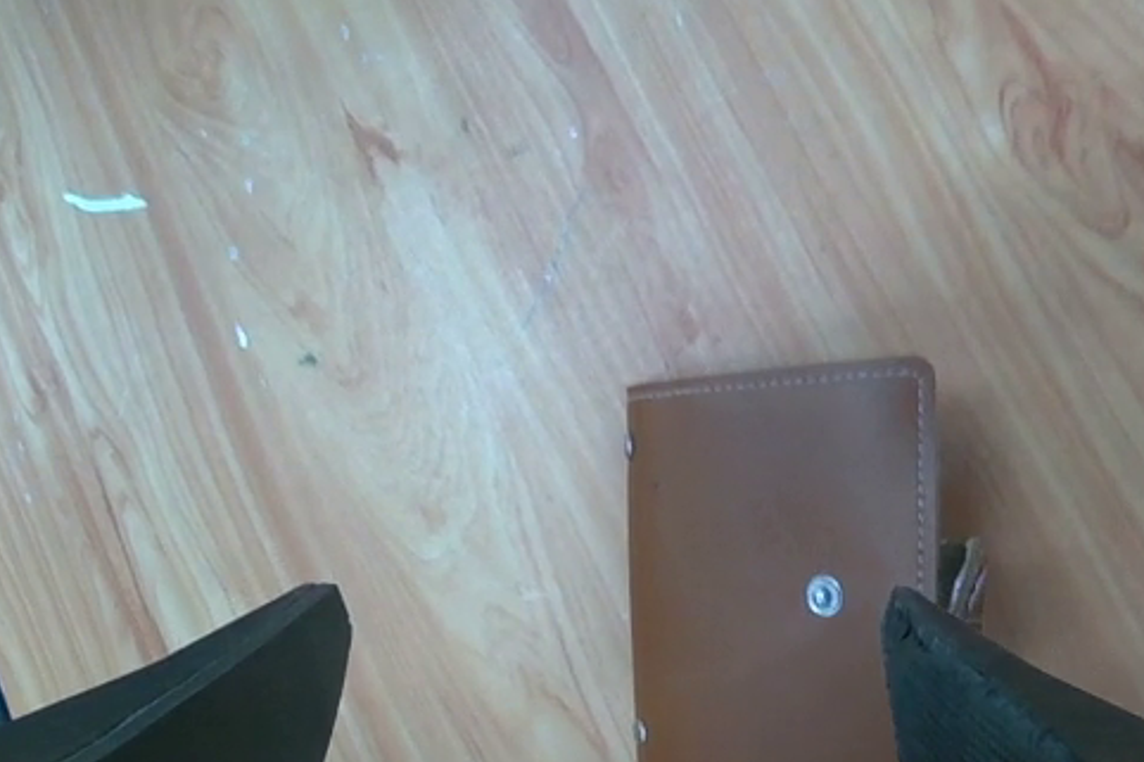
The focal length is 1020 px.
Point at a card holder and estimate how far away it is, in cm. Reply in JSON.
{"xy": [782, 473], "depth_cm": 23.4}
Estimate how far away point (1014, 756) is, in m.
0.094
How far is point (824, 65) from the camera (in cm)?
26.2
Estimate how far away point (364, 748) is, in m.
0.298
